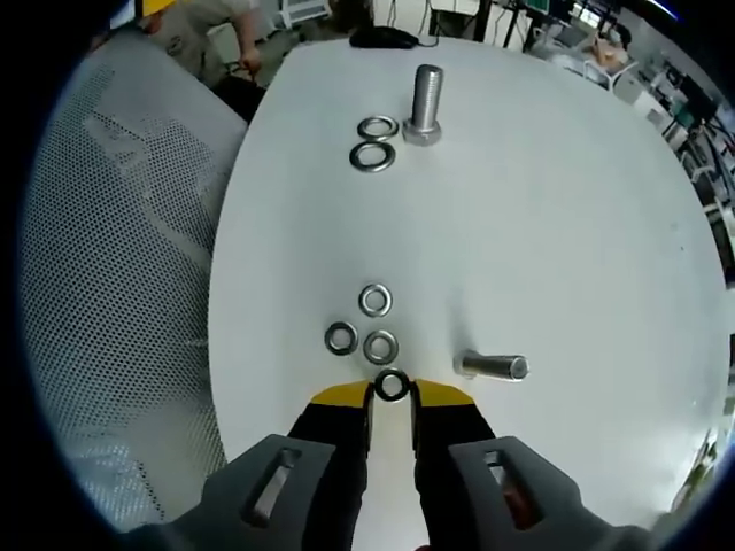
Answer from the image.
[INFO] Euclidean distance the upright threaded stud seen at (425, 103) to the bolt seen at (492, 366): 17.2 centimeters
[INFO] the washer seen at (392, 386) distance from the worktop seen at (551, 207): 18.2 centimeters
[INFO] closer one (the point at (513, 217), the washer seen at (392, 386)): The washer seen at (392, 386)
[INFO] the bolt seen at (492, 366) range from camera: 8.6 centimeters
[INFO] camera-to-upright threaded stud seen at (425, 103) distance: 14.3 centimeters
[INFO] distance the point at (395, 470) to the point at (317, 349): 8.7 centimeters
